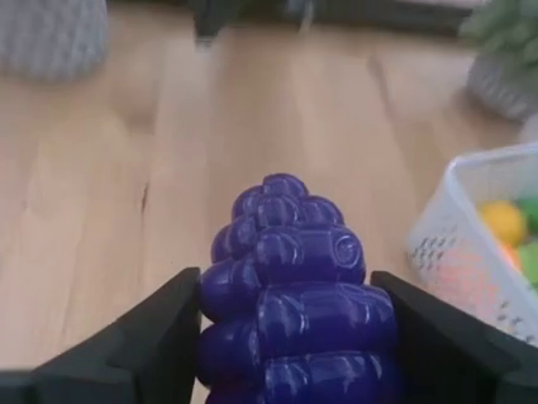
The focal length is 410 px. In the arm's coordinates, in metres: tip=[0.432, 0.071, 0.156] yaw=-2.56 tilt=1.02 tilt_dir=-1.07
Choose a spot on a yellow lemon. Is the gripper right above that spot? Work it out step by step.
Yellow lemon: at (501, 215)
Spot straight below the gripper: (291, 294)
Error right in the image ≈ 0.194 m
Error up in the image ≈ 0.140 m
Image right, in the arm's axes = (cos(yaw), sin(yaw)) = (cos(-2.56), sin(-2.56)) = (-0.836, -0.549)
Image up, in the arm's axes = (-sin(yaw), cos(yaw)) = (0.549, -0.836)
Move = error right × image right + error up × image up = 0.194 × (-0.836, -0.549) + 0.140 × (0.549, -0.836) = (-0.085, -0.224) m
Target = tip + move = (0.432, 0.071) + (-0.085, -0.224) = (0.347, -0.153) m
Length of the move = √((-0.085)² + (-0.224)²) = 0.240 m
Lined up (within 0.02 m)? 0.240 ≥ 0.02, so no
